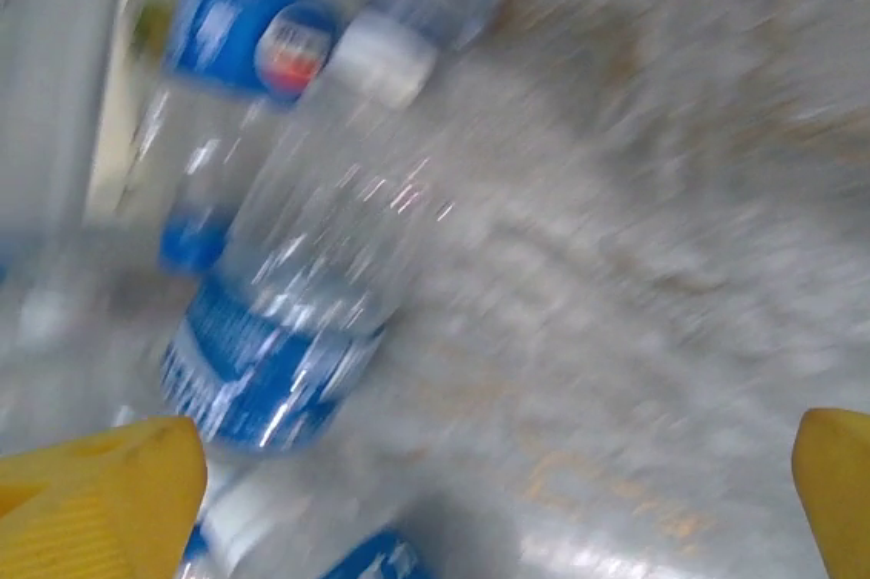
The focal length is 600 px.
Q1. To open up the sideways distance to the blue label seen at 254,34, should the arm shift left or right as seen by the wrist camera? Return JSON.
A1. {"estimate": "right"}

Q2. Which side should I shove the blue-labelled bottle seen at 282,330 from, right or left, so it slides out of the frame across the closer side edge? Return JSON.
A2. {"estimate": "right"}

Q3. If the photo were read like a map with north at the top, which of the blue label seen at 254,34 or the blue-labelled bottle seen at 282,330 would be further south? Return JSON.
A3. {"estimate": "the blue-labelled bottle"}

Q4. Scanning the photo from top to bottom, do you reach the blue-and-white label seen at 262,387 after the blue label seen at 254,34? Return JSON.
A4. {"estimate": "yes"}

